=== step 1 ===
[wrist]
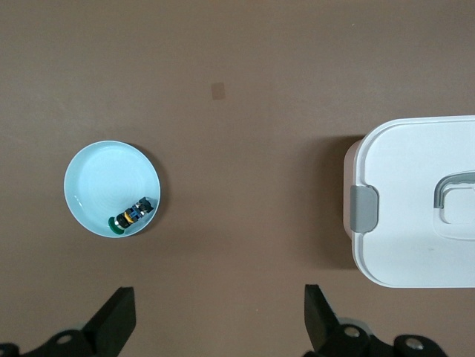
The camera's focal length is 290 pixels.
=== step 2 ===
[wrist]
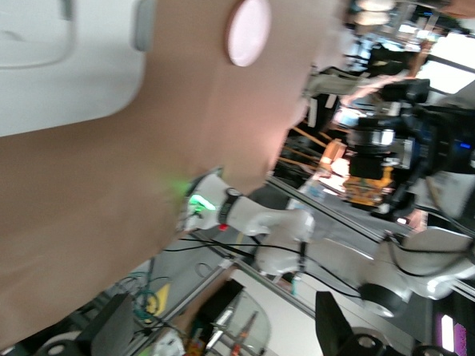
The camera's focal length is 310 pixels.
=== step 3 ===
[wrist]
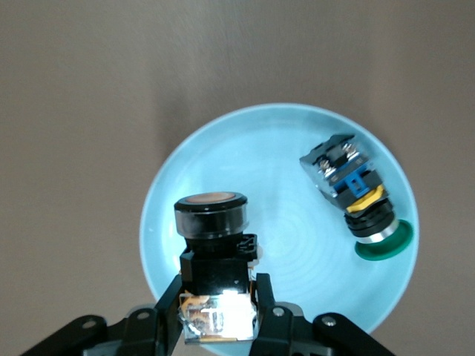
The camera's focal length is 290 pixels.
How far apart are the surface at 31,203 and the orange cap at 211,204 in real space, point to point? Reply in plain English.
I get 6.1 inches.

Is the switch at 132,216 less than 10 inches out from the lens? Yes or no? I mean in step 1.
No.

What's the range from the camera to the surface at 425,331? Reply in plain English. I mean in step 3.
8.9 inches, roughly.

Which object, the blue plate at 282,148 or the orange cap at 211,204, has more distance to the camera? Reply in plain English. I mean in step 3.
The more distant is the blue plate.

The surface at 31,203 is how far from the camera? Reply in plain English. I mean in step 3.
Close to 8.3 inches.

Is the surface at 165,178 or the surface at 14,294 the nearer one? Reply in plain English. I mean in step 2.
The surface at 14,294.

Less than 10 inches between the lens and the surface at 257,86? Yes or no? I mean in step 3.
Yes.

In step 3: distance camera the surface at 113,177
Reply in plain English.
8.1 inches from the camera.

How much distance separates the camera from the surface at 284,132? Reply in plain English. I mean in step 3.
Approximately 7.5 inches.

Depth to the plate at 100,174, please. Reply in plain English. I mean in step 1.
Depth: 21.8 inches.

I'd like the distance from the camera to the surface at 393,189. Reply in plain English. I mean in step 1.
The depth is 15.3 inches.

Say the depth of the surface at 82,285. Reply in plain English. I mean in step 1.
I'd estimate 23.2 inches.

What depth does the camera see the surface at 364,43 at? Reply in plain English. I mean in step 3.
That's 7.3 inches.

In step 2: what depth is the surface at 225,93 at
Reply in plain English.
It's about 34.6 inches away.

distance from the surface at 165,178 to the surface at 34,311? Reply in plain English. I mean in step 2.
Around 16.6 inches, point to point.

